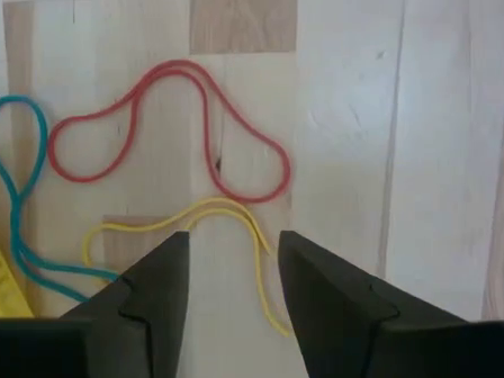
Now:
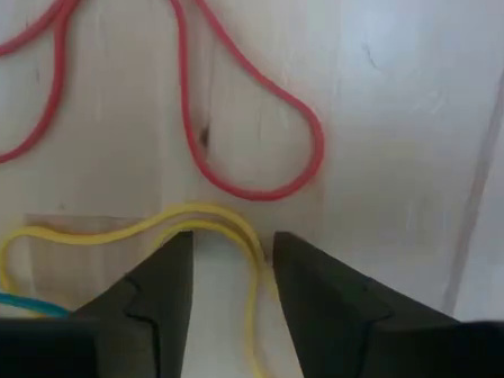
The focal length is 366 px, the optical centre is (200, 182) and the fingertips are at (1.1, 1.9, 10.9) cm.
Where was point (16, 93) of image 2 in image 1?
[104, 139]
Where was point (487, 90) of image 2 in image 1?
[383, 134]
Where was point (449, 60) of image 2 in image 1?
[358, 117]
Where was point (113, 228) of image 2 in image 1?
[158, 221]
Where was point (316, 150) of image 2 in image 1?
[286, 172]
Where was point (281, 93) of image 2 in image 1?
[264, 139]
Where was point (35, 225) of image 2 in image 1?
[109, 222]
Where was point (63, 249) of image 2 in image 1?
[126, 235]
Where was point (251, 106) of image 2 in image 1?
[246, 147]
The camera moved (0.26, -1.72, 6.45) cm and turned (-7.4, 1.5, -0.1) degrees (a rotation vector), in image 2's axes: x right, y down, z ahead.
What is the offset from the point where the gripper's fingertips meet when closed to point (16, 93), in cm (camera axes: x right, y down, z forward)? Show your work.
In image 1: (104, 139)
Lens distortion: small
Corrected for the turn = (104, 139) rotated by (7.4, -1.5, 0.1) degrees = (91, 89)
Disparity in x = 91 − 16 = 75 px
Pixels from centre = 91 − 200 = -109 px
Depth = (focal length × move right − pixels from centre × move ahead) ÷ disparity = (366 × 0.26 − (-109) × 6.45) ÷ 75 = (95.16 − (-703.05)) ÷ 75 = 798.21 ÷ 75 = 10.6 cm
Right of the camera = (x − centre x) × depth ÷ focal length = (16 − 200) × 10.6 ÷ 366 = -5.3 cm
Down from the camera = (y − centre y) × depth ÷ focal length = (93 − 182) × 10.6 ÷ 366 = -2.6 cm
Offset = (right, down, depth) − fingertips = (-5.3, -2.6, 10.6) − (1.1, 1.9, 10.9) = (-6.4, -4.5, -0.3) cm
Is that point where the fingertips would close? no
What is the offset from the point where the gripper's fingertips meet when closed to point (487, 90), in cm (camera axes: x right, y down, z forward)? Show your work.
In image 1: (383, 134)
Lens distortion: small
Corrected for the turn = (383, 134) rotated by (7.4, -1.5, 0.1) degrees = (376, 86)
Disparity in x = 376 − 487 = -111 px
Pixels from centre = 376 − 200 = 176 px
Depth = (focal length × move right − pixels from centre × move ahead) ÷ disparity = (366 × 0.26 − 176 × 6.45) ÷ (-111) = (95.16 − 1135.2) ÷ (-111) = -1040.04 ÷ (-111) = 9.4 cm
Right of the camera ≈ 7.5 cm
Down from the camera ≈ -2.4 cm
Offset = (right, down, depth) − fingertips = (7.5, -2.4, 9.4) − (1.1, 1.9, 10.9) = (6.4, -4.3, -1.5) cm
Is that point where the fingertips would close? no
